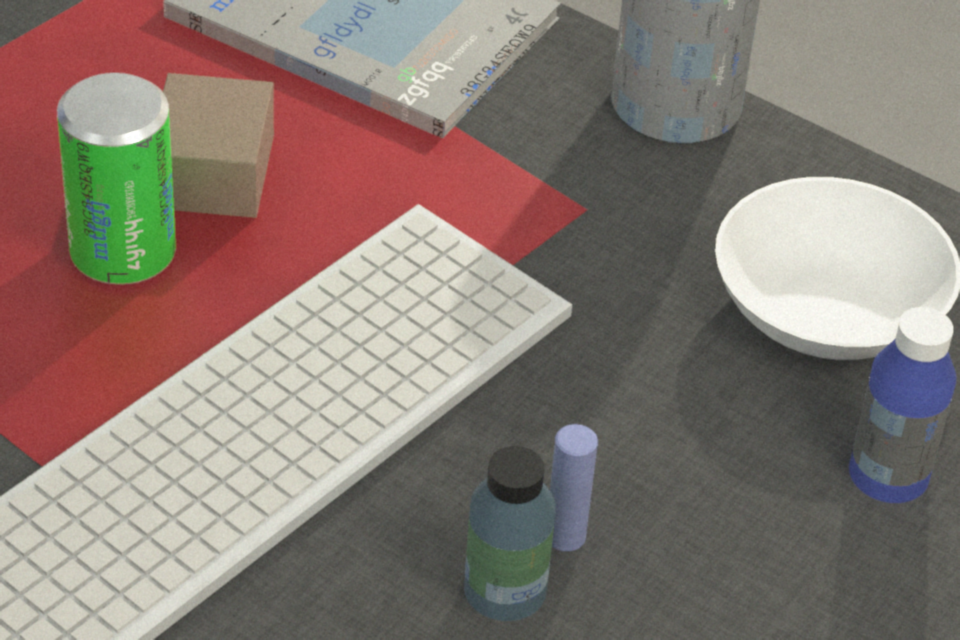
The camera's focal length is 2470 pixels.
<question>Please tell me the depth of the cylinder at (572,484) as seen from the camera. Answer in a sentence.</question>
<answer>It's roughly 1.36 m from the lens.</answer>
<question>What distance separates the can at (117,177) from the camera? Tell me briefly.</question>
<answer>Roughly 1.47 m from the viewpoint.</answer>
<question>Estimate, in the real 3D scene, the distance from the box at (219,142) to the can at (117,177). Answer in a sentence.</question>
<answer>It's about 0.11 m.</answer>
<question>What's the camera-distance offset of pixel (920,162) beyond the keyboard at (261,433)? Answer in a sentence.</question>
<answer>It's 1.48 m farther away.</answer>
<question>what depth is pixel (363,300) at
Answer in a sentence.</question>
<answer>I'd estimate 1.51 m.</answer>
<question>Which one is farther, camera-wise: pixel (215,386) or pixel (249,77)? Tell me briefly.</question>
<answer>Pixel (249,77), by depth.</answer>
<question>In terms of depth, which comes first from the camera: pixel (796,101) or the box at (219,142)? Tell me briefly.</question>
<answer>Going with the box at (219,142).</answer>
